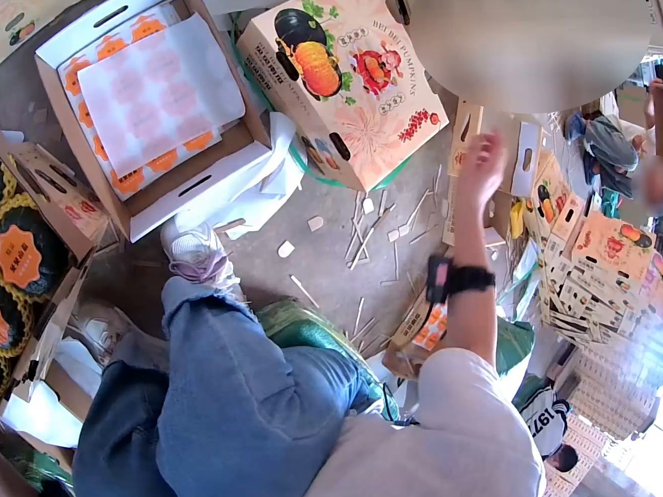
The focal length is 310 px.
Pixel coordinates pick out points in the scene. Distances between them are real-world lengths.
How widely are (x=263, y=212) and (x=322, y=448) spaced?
0.425 metres

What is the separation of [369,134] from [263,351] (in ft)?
1.117

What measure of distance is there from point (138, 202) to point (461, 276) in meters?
0.528

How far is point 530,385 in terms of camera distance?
4.635ft

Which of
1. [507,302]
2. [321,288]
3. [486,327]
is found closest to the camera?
[486,327]

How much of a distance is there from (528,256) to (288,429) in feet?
3.753

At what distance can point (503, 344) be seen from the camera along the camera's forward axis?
2.665 feet

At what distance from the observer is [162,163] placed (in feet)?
1.436

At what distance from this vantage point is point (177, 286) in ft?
1.192

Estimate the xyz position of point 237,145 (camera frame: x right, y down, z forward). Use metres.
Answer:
(-0.162, -0.179, 0.496)

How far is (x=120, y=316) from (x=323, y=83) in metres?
0.535

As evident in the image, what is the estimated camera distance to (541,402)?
123.0cm

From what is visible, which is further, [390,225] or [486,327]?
[390,225]

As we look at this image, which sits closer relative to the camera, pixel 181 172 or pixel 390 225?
pixel 181 172

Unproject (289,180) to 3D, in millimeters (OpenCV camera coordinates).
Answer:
(-73, -120, 537)

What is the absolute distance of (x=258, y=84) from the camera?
46.0 cm

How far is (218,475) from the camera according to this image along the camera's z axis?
136 mm

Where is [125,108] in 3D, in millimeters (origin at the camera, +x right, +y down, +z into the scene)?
(-323, -223, 370)

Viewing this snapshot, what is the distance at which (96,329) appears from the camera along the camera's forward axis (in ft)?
1.424

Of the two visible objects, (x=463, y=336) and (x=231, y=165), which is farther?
(x=231, y=165)

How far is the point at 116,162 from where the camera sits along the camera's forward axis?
39.6cm

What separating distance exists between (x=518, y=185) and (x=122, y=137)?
0.937 metres

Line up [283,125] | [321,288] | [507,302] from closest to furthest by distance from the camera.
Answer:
1. [283,125]
2. [321,288]
3. [507,302]
